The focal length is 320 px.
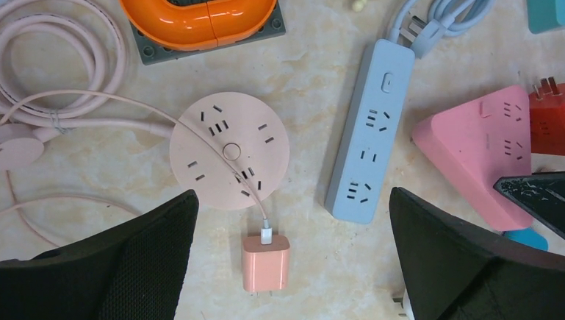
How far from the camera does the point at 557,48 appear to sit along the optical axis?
36.0 centimetres

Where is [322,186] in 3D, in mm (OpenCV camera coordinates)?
(40, 27, 320)

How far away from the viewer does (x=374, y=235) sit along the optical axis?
33.7 centimetres

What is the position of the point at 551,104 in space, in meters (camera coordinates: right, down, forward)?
(0.275, -0.057, 0.308)

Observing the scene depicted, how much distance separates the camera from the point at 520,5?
34.4cm

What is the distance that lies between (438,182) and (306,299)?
191 millimetres

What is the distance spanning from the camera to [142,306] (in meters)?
0.09

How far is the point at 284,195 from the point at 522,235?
28.3 centimetres

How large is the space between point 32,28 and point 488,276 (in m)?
0.33

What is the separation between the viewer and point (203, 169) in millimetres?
267

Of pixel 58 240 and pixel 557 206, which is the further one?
pixel 58 240

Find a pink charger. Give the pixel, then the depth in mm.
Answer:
[266,262], 283 mm

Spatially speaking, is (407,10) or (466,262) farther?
(407,10)

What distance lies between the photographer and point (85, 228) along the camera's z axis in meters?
0.28

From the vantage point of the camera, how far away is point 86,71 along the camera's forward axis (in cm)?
26.8

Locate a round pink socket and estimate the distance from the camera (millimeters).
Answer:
[228, 151], 268 millimeters

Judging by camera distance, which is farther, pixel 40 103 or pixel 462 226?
pixel 40 103

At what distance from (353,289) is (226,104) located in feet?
0.77

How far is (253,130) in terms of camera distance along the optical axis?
271 millimetres
